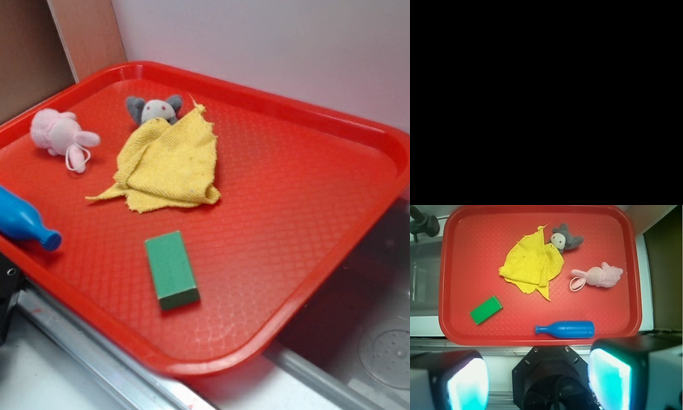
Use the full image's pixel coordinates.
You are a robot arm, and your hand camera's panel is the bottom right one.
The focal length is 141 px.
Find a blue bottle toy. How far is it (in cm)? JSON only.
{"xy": [565, 329], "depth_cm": 26.6}
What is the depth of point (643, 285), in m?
0.31
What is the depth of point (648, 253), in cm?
31.2
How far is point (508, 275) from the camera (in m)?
0.29
